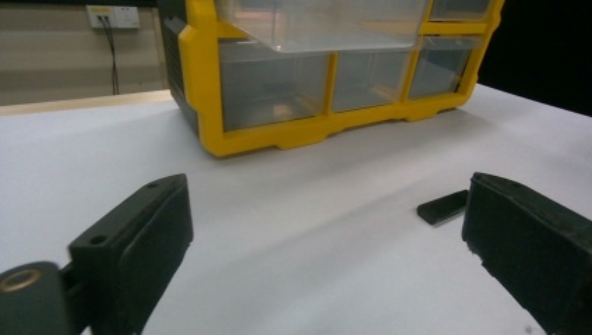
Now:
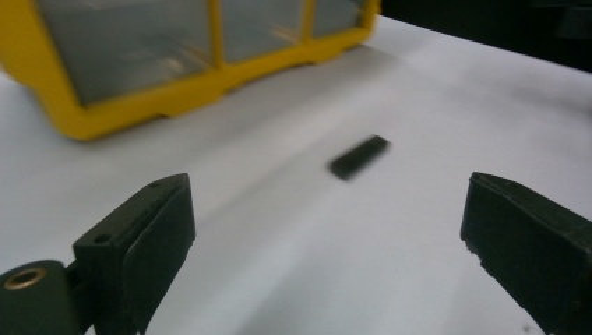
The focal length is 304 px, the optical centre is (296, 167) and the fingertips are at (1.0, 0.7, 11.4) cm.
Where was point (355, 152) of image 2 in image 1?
[444, 202]
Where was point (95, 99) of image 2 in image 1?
[232, 128]
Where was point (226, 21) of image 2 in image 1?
[339, 78]
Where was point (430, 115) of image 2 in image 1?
[526, 180]
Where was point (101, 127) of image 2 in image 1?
[232, 149]
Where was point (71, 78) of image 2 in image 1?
[222, 110]
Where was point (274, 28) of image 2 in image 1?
[375, 87]
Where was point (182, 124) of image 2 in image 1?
[290, 157]
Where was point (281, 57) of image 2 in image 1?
[380, 112]
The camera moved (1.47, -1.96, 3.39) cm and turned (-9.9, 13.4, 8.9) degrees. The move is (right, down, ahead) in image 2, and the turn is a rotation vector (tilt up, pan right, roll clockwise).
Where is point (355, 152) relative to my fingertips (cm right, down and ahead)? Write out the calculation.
Match in image 1: (444, 202)
Lens distortion: small
With the camera's turn undone = (444, 202) rotated by (9.9, -13.4, -8.9) degrees = (363, 132)
Disparity in y = 132 - 152 = -20 px
Pixels from centre = 132 - 167 = -35 px
Depth = (focal length × move down - pixels from centre × move ahead) / disparity = (304 × (-1.96) - (-35) × 3.39) / (-20) = (-595.84 - (-118.65)) / (-20) = -477.19 / (-20) = 23.9 cm
Right of the camera = (x - centre x) × depth / focal length = (355 - 296) × 23.9 / 304 = 4.6 cm
Down from the camera = (y - centre y) × depth / focal length = (152 - 167) × 23.9 / 304 = -1.2 cm
From the fingertips = (right, down, depth) - fingertips = (4.6, -1.2, 23.9) - (1.0, 0.7, 11.4) = (3.6, -1.9, 12.5) cm
Between the fingers? no
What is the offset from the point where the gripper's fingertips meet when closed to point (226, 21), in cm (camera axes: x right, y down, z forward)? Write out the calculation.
Match in image 1: (339, 78)
Lens distortion: small
With the camera's turn undone = (339, 78) rotated by (9.9, -13.4, -8.9) degrees = (249, 17)
Disparity in x = 249 - 226 = 23 px
Pixels from centre = 249 - 296 = -47 px
Depth = (focal length × move right - pixels from centre × move ahead) / disparity = (304 × 1.47 - (-47) × 3.39) / 23 = (446.88 - (-159.33)) / 23 = 606.21 / 23 = 26.4 cm
Right of the camera = (x - centre x) × depth / focal length = (226 - 296) × 26.4 / 304 = -6.1 cm
Down from the camera = (y - centre y) × depth / focal length = (21 - 167) × 26.4 / 304 = -12.7 cm
From the fingertips = (right, down, depth) - fingertips = (-6.1, -12.7, 26.4) - (1.0, 0.7, 11.4) = (-7.1, -13.4, 15.0) cm
Between the fingers? no
